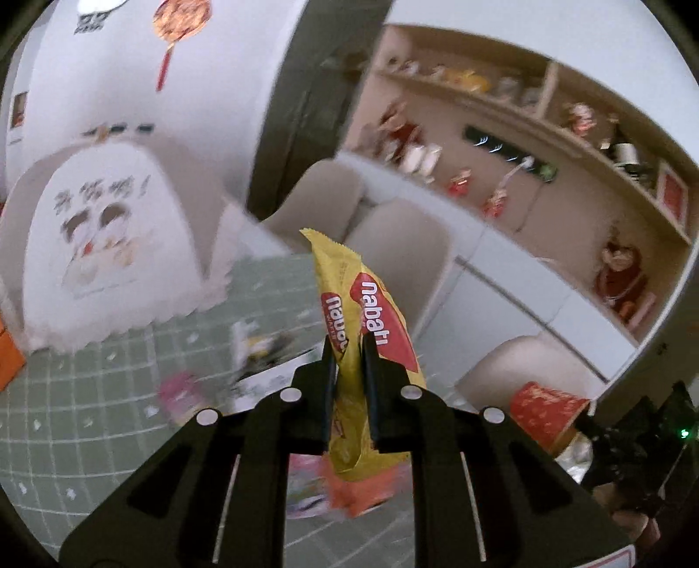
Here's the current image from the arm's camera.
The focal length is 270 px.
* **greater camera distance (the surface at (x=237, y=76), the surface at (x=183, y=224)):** surface at (x=237, y=76)
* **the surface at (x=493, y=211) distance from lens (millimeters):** 1066
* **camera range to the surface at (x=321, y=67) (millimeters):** 1219
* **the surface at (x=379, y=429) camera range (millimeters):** 63
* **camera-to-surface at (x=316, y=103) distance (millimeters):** 1320
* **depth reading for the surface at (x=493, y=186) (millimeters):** 1084
